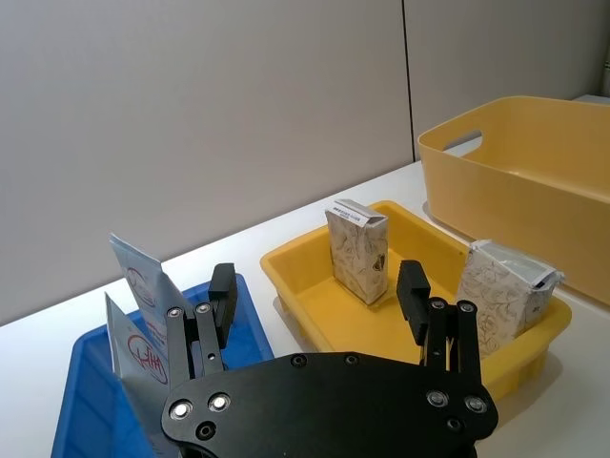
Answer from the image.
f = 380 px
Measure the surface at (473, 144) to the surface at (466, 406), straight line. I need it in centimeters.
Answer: 74.9
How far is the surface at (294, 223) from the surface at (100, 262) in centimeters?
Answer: 29.6
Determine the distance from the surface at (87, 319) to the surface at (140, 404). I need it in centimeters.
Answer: 34.2
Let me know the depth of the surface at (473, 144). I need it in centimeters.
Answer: 76.1
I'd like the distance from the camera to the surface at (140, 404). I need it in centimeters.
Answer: 22.7
